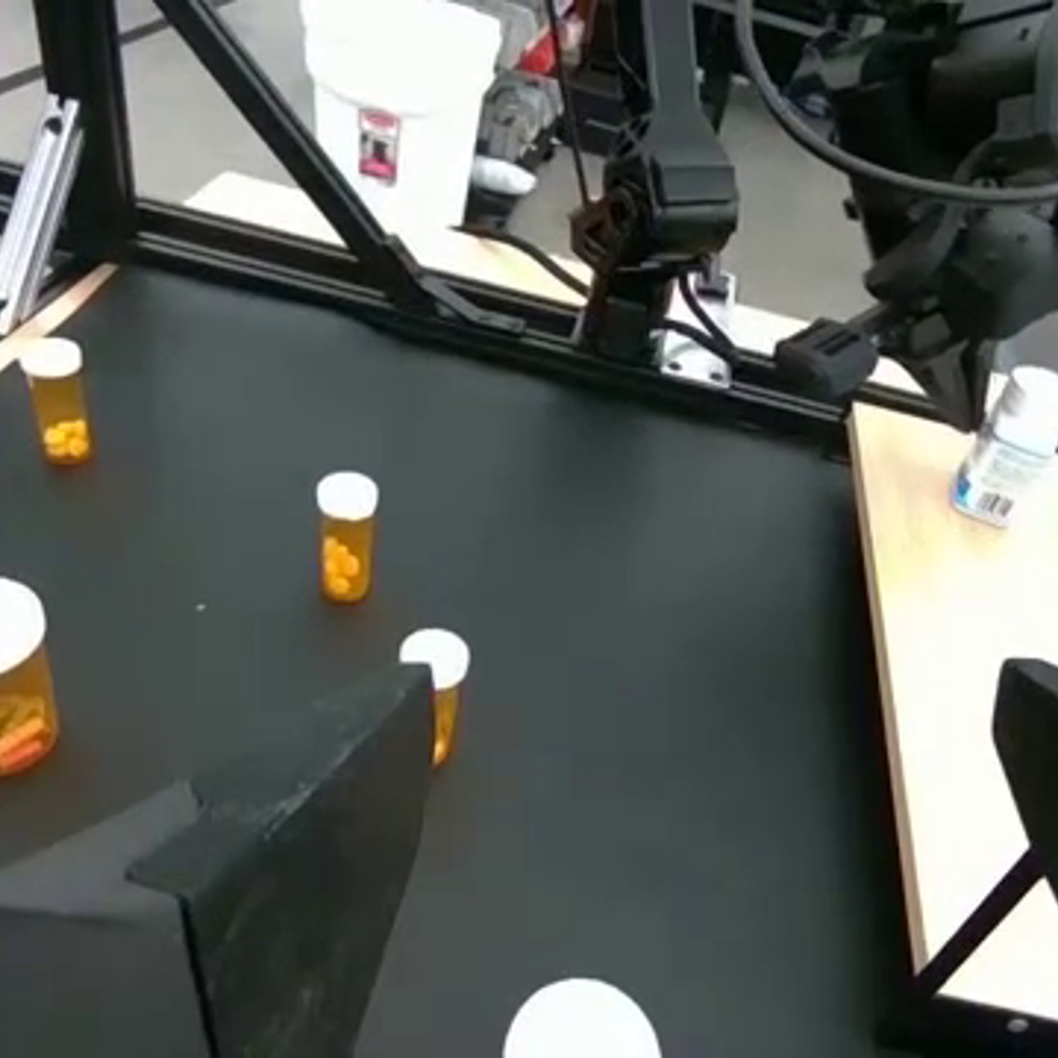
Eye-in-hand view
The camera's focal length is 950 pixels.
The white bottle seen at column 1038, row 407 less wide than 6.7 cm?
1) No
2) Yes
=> 2)
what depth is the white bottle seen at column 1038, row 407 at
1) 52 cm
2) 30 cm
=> 1)
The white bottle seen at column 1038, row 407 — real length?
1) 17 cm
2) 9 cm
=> 2)
